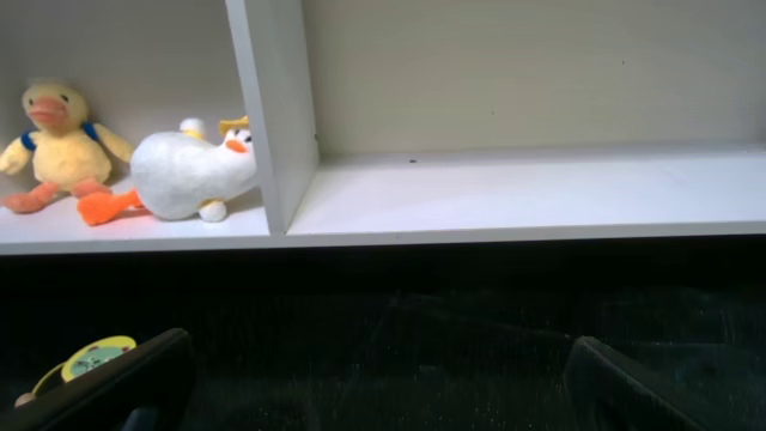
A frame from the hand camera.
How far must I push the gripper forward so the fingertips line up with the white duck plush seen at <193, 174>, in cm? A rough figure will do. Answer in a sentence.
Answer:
The forward offset of the white duck plush seen at <193, 174> from the gripper's fingertips along the gripper's pointing direction is 23cm.
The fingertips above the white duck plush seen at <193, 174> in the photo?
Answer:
No.
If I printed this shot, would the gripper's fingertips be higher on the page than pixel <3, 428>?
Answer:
Yes.
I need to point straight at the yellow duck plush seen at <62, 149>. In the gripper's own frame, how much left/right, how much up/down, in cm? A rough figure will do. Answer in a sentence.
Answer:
The in-plane displacement from the gripper axis to the yellow duck plush seen at <62, 149> amounts to 32cm to the left and 5cm down.
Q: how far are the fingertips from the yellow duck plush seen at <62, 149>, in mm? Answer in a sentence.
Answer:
The Euclidean distance from the gripper fingertips to the yellow duck plush seen at <62, 149> is 435mm.
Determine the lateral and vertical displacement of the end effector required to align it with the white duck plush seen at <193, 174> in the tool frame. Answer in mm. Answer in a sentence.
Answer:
The alignment correction needed for the white duck plush seen at <193, 174> in the gripper's frame is 160mm to the left and 47mm down.
